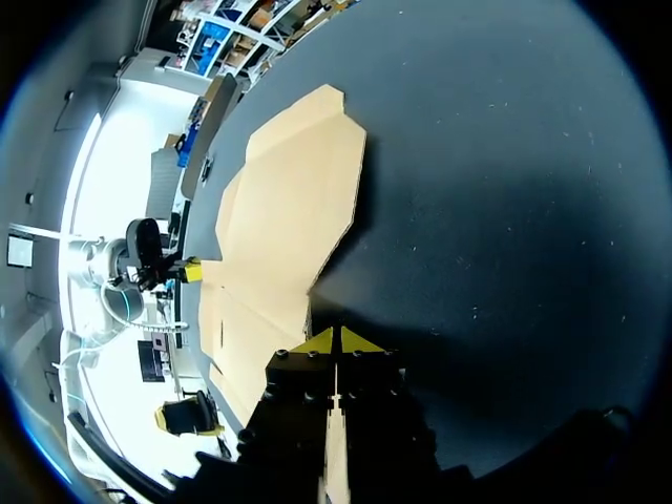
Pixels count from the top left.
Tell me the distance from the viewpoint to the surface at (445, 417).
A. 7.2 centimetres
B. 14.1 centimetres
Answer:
A
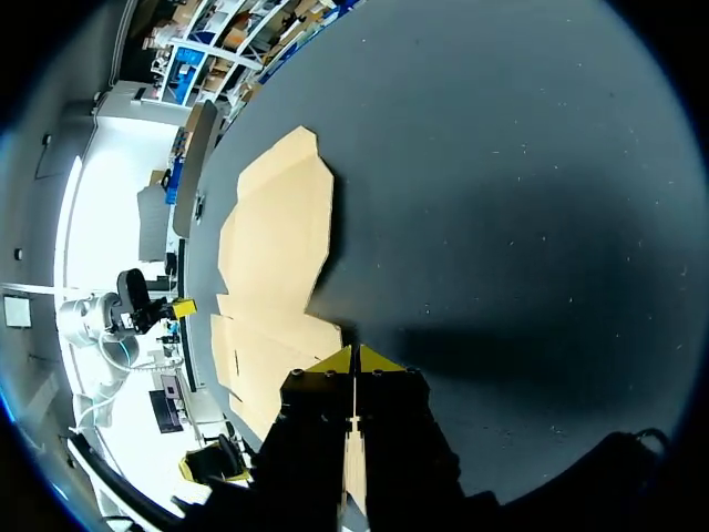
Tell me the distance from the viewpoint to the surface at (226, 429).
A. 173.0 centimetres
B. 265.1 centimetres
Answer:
B
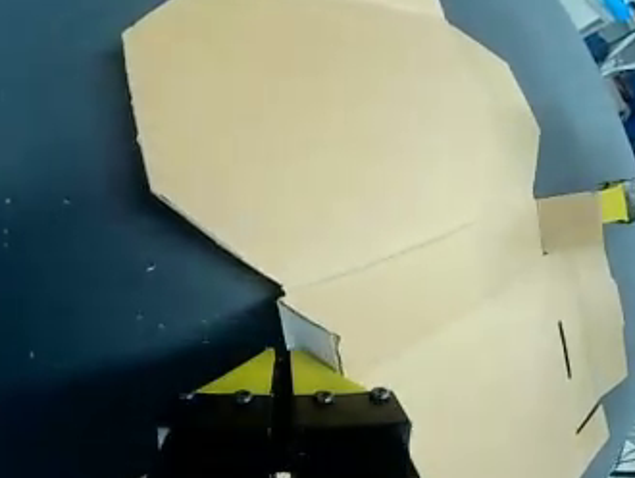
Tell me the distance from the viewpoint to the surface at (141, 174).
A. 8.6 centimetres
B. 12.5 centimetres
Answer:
B
